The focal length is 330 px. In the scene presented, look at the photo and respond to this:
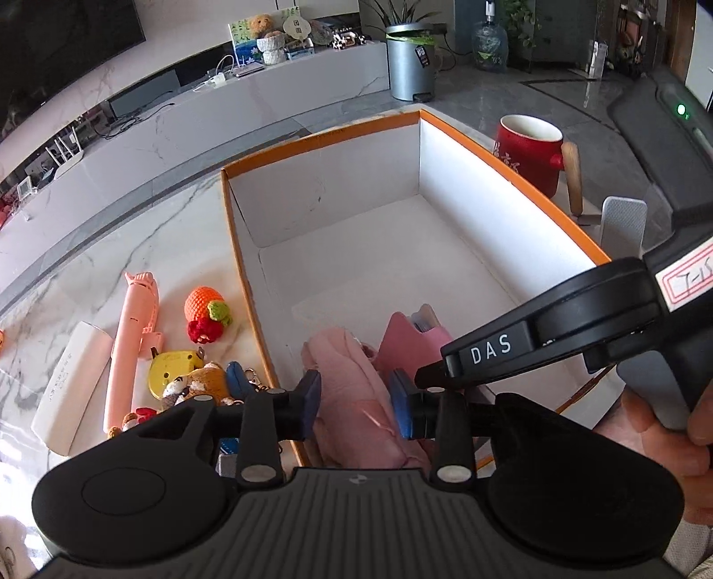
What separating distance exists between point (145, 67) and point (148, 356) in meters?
1.73

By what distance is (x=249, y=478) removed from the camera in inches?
2.28

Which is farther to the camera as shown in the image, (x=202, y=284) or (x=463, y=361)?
(x=202, y=284)

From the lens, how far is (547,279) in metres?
0.24

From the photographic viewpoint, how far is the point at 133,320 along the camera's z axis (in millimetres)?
277

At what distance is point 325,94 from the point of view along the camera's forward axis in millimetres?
1548

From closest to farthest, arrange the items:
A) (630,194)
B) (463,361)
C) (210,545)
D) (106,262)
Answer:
(210,545)
(463,361)
(106,262)
(630,194)

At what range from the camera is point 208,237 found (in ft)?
1.29

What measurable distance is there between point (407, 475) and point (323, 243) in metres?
0.31

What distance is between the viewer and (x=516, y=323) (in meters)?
0.10

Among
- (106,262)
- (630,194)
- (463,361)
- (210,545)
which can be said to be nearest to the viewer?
(210,545)

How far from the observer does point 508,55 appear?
1917mm

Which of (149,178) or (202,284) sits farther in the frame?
(149,178)

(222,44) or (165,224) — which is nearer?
(165,224)

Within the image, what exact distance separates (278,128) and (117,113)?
3.139 ft

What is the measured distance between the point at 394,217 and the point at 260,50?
163.0cm

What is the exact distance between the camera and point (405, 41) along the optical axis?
127.3 centimetres

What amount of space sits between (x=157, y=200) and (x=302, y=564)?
1565mm

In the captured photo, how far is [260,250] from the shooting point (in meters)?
0.35

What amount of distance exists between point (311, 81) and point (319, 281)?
1597mm

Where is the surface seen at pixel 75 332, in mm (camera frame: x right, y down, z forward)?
(-335, 40, 286)

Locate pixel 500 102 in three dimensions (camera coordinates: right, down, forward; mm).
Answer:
(805, -1111, 1530)

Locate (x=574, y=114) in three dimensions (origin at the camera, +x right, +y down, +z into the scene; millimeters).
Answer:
(1304, -1109, 1469)
